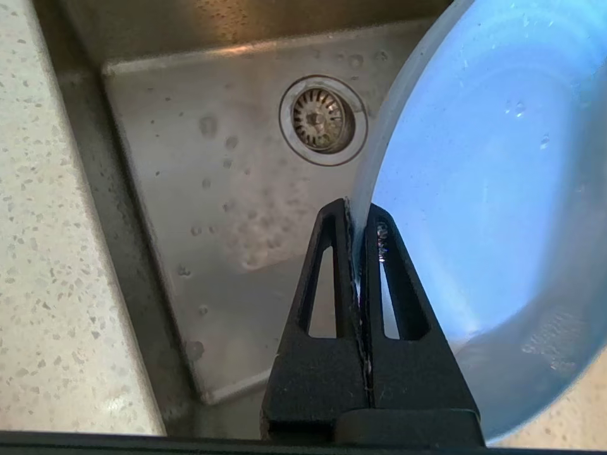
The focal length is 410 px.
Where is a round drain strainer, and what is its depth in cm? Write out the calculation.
Location: (323, 119)
Edge pixels: (323, 76), (323, 165)
Size in pixels = 165 - 76 = 89 px
Real size ≈ 11.3 cm
Depth = focal length × real size / size in pixels = 410 × 11.3 / 89 = 52.1 cm
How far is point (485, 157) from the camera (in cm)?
17.5
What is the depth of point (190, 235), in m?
0.452
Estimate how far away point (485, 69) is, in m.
0.157
